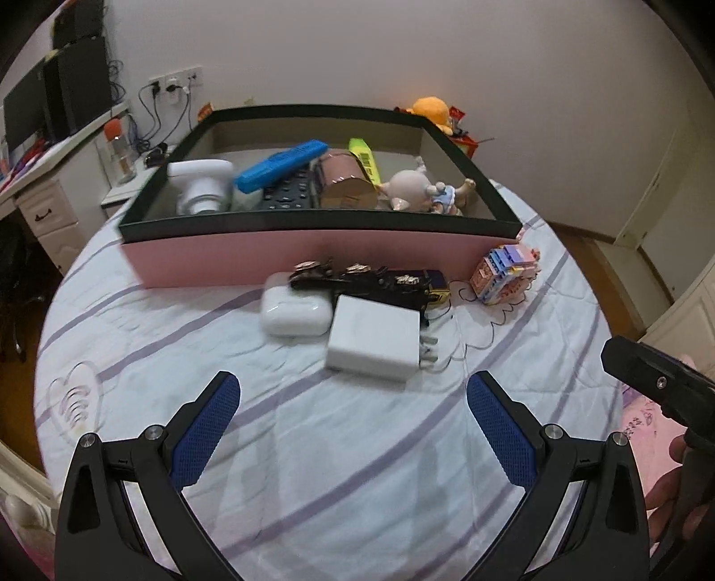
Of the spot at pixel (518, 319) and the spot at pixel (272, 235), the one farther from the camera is the spot at pixel (518, 319).
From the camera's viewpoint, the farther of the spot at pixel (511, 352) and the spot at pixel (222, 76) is the spot at pixel (222, 76).
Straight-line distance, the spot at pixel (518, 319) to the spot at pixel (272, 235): 19 centimeters.
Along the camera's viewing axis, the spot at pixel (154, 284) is 16 centimeters out.
